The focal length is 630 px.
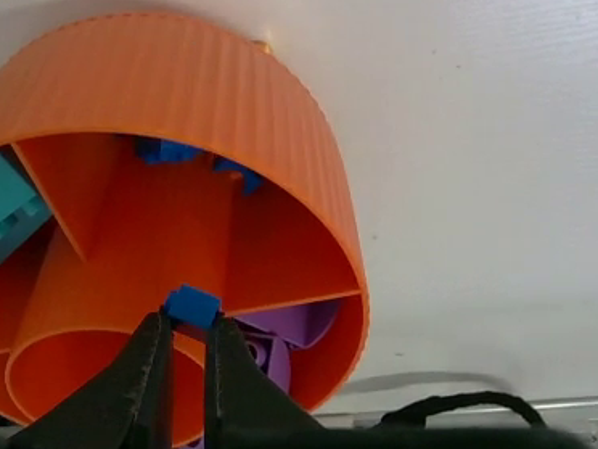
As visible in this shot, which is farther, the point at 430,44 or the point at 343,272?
the point at 430,44

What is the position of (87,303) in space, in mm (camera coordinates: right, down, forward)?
(-55, 20, 158)

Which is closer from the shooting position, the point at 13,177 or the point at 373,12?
the point at 13,177

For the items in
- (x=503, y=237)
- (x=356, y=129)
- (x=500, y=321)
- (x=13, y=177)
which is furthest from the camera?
(x=500, y=321)

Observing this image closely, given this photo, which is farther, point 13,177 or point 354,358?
point 354,358

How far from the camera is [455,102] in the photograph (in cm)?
25.2

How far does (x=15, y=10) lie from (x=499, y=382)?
0.31 m

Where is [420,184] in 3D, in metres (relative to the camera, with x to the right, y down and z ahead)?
(0.051, -0.017, 0.277)

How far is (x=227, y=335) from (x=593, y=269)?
24.6 cm

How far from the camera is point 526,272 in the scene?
0.32 m

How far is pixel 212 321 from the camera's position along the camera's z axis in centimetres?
13.6

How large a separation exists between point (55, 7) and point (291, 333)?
0.468 ft

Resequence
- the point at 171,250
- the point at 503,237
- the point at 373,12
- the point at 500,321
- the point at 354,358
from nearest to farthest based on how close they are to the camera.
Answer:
1. the point at 171,250
2. the point at 354,358
3. the point at 373,12
4. the point at 503,237
5. the point at 500,321

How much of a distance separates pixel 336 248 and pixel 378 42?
0.09 meters

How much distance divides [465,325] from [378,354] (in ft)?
0.16

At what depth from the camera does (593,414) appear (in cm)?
38.5

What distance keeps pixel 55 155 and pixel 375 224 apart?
6.46 inches

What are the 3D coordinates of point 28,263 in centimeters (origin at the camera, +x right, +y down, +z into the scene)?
(-9.9, 1.4, 22.1)

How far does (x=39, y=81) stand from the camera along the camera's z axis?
16.3cm

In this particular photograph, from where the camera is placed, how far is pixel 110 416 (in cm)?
8.3

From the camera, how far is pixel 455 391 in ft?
1.24

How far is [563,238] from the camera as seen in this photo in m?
0.30

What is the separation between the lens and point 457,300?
32.6 cm
